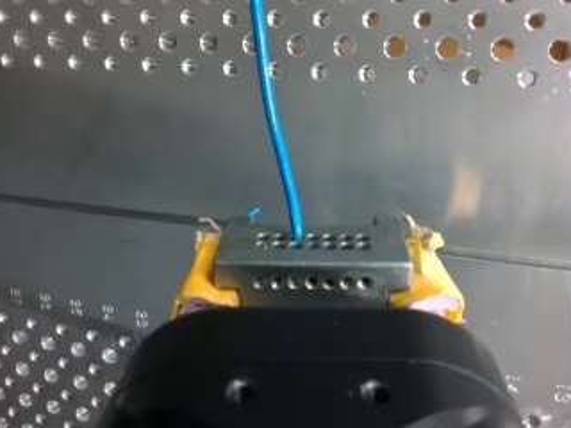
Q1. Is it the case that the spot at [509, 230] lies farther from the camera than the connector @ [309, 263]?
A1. yes

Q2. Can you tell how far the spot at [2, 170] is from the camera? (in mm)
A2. Its depth is about 288 mm.

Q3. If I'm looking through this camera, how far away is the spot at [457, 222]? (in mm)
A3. 215 mm, roughly.

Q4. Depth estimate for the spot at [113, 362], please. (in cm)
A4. Its depth is about 29.0 cm.

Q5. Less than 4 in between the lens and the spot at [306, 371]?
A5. yes

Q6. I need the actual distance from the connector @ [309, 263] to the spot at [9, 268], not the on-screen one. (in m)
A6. It's about 0.243 m.

